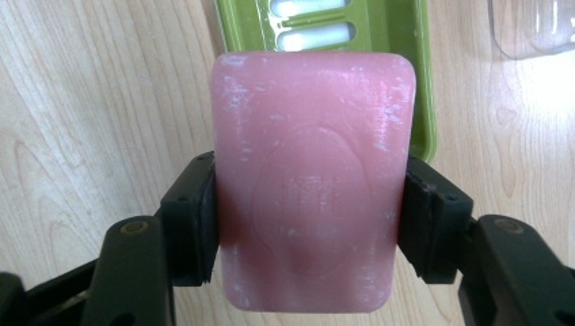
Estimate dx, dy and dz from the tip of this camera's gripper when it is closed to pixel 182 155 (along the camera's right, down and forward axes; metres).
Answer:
(-0.066, -0.010, 0.049)

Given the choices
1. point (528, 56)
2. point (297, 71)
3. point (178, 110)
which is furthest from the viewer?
point (528, 56)

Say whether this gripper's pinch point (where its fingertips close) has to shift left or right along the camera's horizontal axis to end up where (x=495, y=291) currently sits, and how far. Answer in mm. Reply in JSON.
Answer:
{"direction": "right", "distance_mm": 30}

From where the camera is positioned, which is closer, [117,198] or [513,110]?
[117,198]

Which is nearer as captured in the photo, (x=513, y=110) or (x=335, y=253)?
(x=335, y=253)

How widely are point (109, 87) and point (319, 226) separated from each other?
5.52 inches

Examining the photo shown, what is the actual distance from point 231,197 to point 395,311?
0.597ft

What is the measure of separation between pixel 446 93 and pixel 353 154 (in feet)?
0.49

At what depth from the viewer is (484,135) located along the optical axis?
18.8cm

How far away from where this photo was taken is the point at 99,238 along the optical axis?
163 millimetres

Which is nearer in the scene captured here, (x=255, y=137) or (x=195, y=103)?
(x=255, y=137)

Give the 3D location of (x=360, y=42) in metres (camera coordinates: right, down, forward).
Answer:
(0.037, -0.061, 0.150)

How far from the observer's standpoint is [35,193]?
0.16 metres

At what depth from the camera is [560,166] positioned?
197mm

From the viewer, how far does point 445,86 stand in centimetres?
17.8

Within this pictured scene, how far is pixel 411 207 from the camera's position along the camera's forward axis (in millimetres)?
71

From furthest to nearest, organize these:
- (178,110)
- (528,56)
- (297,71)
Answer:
1. (528,56)
2. (178,110)
3. (297,71)

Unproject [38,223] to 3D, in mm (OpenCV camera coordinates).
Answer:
(-135, 33, 159)

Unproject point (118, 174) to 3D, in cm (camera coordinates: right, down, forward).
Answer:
(-9.1, 0.6, 15.9)

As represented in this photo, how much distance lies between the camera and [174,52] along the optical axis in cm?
15.1

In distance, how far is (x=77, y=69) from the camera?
147 mm

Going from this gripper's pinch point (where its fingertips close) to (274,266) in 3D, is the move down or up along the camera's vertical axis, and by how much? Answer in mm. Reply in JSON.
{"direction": "down", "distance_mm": 18}

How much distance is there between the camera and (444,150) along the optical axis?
0.613 feet

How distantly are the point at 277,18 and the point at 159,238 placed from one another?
0.11m

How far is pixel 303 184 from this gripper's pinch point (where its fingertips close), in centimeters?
4.8
